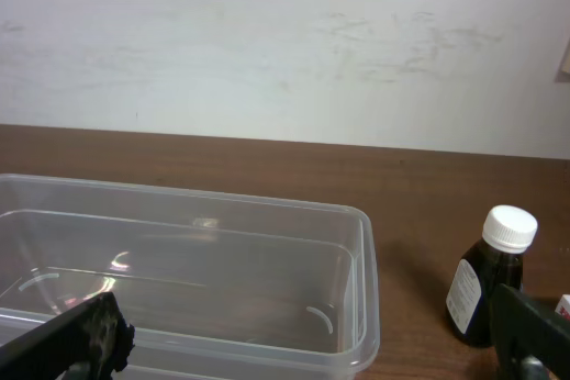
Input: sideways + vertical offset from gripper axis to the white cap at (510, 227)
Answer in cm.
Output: Go 14.3 centimetres right and 5.3 centimetres down.
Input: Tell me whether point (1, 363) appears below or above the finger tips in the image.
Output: In the image, point (1, 363) is below the finger tips.
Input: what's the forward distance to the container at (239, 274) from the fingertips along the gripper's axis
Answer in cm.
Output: Roughly 17.7 centimetres.
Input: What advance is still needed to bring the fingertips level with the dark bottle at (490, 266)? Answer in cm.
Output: 13.1 centimetres.
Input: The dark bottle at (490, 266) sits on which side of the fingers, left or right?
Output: Right.
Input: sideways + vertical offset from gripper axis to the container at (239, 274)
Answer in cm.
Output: The gripper should go 4.6 centimetres left and 13.2 centimetres down.
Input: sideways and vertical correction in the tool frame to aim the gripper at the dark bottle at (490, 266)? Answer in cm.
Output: Shift 14.0 centimetres right and 8.7 centimetres down.
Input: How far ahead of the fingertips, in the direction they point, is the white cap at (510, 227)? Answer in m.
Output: 0.128 metres forward.
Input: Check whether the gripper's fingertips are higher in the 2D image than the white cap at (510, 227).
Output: No.
